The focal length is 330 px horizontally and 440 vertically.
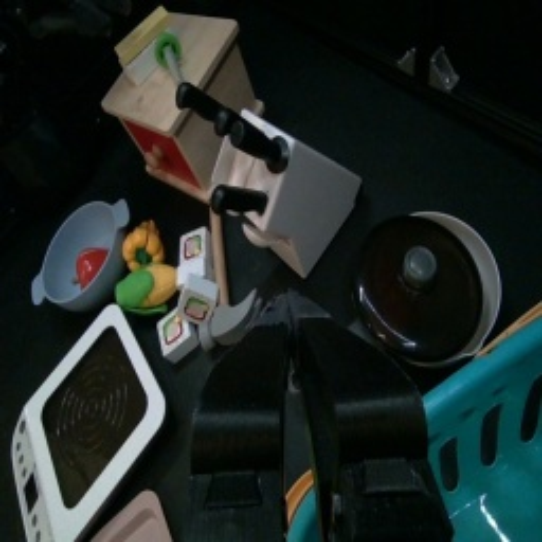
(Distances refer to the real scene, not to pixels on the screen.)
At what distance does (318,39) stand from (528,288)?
1.361 feet

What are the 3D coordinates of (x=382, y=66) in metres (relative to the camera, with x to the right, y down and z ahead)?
(0.151, -0.210, 0.457)

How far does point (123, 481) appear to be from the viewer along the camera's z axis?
0.327m

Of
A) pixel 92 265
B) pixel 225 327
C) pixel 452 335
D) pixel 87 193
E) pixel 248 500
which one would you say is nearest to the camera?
pixel 248 500

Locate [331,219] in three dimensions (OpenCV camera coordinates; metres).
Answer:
(0.062, -0.040, 0.353)

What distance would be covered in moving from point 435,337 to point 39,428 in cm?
42.5

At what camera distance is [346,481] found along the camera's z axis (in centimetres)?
7.0

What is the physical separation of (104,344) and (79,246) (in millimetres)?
158

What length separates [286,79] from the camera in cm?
52.6

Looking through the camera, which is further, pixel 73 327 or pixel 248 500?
pixel 73 327

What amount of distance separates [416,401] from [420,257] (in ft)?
0.755

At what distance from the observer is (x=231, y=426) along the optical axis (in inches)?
2.80

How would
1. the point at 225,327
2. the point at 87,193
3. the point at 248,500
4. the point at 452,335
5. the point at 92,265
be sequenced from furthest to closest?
the point at 87,193 > the point at 92,265 > the point at 225,327 > the point at 452,335 > the point at 248,500

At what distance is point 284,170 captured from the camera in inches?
10.88

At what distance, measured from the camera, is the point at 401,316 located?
27.7 cm

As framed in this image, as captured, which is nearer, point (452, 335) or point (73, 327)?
point (452, 335)

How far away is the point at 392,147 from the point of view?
1.331ft

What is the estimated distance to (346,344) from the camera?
0.315 feet

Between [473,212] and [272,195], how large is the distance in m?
0.215

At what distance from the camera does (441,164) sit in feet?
1.229

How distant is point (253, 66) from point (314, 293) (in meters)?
0.362

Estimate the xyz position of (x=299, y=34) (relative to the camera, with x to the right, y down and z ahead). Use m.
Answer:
(0.046, -0.300, 0.565)

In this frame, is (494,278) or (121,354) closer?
(494,278)
